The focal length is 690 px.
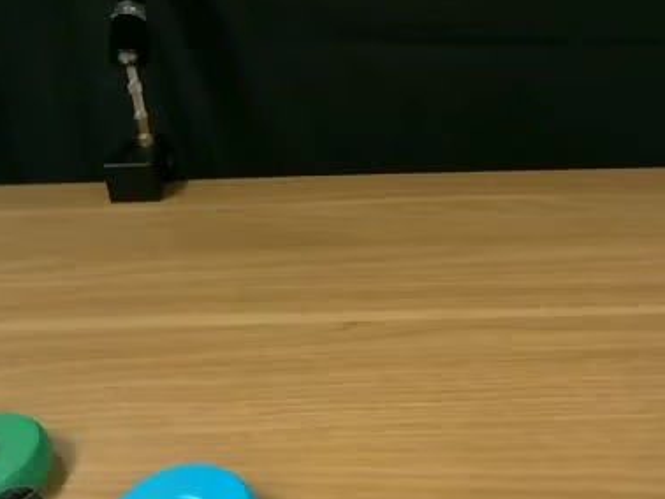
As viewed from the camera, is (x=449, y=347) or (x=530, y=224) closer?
(x=449, y=347)

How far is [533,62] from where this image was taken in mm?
656

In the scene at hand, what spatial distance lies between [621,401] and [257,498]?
0.186 metres

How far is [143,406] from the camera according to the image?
0.359m

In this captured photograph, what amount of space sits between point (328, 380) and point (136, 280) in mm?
179

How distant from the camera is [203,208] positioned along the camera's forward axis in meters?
0.576

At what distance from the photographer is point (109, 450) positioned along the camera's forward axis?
331mm

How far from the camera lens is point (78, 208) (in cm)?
59.3

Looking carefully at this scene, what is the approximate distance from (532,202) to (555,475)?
0.961ft

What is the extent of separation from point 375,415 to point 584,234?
24.3 centimetres

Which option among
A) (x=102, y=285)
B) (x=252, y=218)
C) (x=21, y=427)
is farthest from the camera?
(x=252, y=218)

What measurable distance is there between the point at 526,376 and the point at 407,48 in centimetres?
40.8

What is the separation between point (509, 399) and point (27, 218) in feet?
1.411

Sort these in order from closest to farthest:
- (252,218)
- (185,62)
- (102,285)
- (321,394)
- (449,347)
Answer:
(321,394)
(449,347)
(102,285)
(252,218)
(185,62)

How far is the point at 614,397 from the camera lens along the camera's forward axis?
13.25 inches

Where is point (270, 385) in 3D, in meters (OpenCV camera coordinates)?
(-0.033, 0.073, 0.366)

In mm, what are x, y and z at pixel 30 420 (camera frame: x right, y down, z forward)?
(-142, 81, 326)

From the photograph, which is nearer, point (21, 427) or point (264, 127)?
point (21, 427)

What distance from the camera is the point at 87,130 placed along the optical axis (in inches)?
28.88

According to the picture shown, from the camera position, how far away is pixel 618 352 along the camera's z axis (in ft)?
1.209

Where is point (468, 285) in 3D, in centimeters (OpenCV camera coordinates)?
(8.9, 2.4, 44.1)

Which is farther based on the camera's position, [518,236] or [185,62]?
[185,62]

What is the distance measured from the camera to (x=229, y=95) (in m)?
0.710
